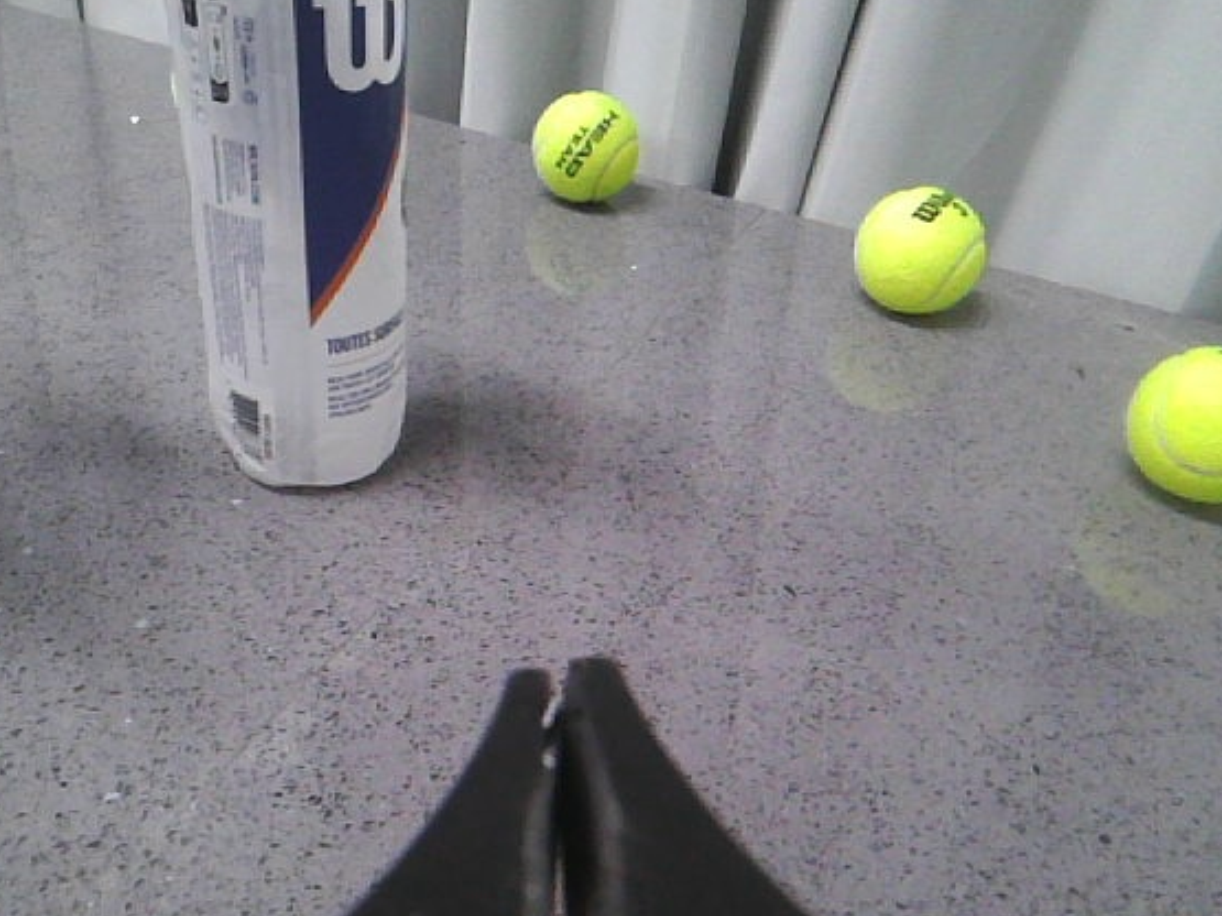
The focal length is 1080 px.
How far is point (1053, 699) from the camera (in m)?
0.37
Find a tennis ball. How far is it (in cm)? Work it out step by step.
Position in the image: (917, 254)
Edge pixels: (920, 188), (920, 313)
Size in the image = 313 - 188 = 125 px
Physical size ≈ 6.5 cm
Distance from the camera = focal length · physical size / size in the image = 1080 · 6.5 / 125 = 56.2 cm
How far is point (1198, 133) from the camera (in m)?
0.60
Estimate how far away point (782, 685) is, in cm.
36.2
